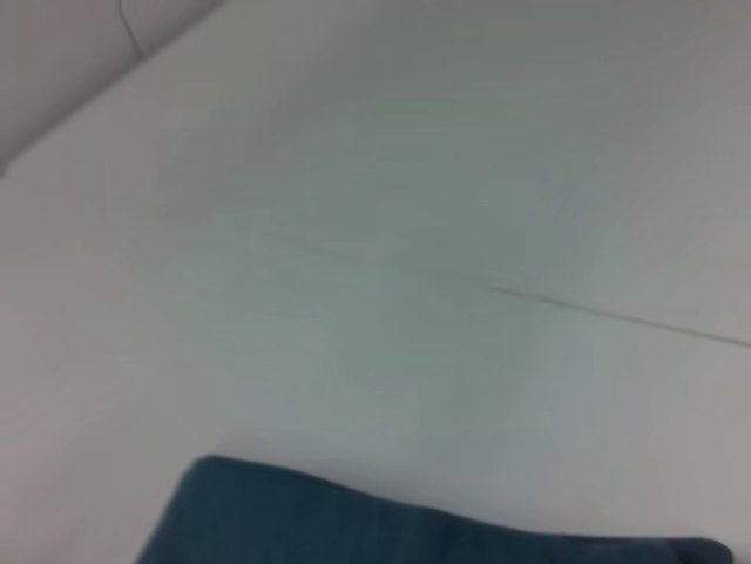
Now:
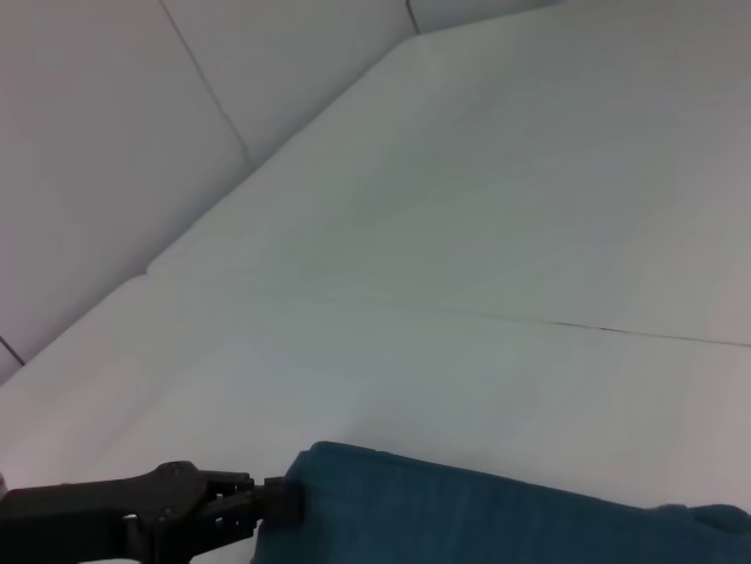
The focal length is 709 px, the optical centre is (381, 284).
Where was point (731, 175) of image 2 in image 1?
[698, 144]
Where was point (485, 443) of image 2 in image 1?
[421, 437]
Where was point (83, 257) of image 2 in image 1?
out of view
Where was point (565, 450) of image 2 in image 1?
[515, 453]
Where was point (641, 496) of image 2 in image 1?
[605, 518]
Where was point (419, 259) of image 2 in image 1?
[346, 204]
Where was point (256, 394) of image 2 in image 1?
[143, 351]
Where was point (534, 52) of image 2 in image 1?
out of view
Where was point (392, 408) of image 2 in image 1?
[311, 384]
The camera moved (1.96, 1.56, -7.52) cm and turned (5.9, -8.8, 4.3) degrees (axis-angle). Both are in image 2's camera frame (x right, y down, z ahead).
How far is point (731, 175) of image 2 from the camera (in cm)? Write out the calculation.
Match in image 1: (698, 144)
Lens distortion: small
Corrected for the turn = (698, 144) rotated by (-5.9, 8.8, -4.3) degrees = (822, 181)
Disparity in x = 822 - 731 = 91 px
Pixels from centre = 822 - 381 = 441 px
Depth = (focal length * move right - pixels from centre * move ahead) / disparity = (709 * 1.96 - 441 * (-7.52)) / 91 = (1389.64 - (-3316.32)) / 91 = 4705.96 / 91 = 51.7 cm
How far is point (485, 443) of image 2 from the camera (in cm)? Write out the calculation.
Match in image 1: (421, 437)
Lens distortion: small
Corrected for the turn = (421, 437) rotated by (-5.9, 8.8, -4.3) degrees = (550, 512)
Disparity in y = 512 - 443 = 69 px
Pixels from centre = 512 - 284 = 228 px
Depth = (focal length * move down - pixels from centre * move ahead) / disparity = (709 * 1.56 - 228 * (-7.52)) / 69 = (1106.04 - (-1714.56)) / 69 = 2820.6 / 69 = 40.9 cm
